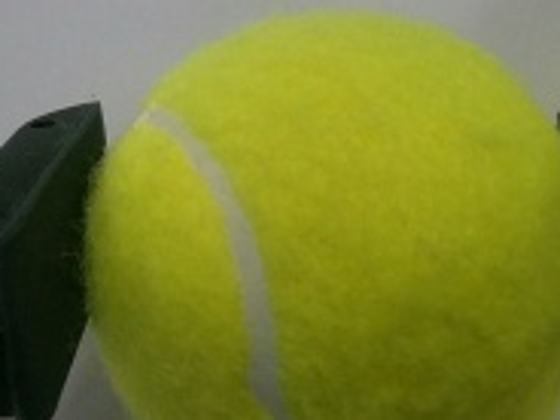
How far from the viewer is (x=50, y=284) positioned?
0.083 m

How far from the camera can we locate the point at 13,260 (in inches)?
2.90

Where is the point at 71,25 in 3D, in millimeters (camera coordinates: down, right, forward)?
(-36, -41, 130)

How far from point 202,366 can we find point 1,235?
2.6 cm

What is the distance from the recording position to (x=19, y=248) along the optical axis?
7.5 centimetres

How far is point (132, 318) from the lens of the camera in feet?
0.231

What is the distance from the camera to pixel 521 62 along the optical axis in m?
0.144

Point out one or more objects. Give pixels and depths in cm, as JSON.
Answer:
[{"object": "gripped ball", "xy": [342, 257], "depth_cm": 6.2}]

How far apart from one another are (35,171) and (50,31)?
0.186 feet

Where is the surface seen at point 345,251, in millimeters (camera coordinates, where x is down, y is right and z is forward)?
(4, 6, 62)

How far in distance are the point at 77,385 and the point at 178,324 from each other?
56 millimetres

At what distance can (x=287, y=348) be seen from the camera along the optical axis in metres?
0.063

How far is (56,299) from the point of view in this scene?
0.085 meters

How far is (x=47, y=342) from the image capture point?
0.082m
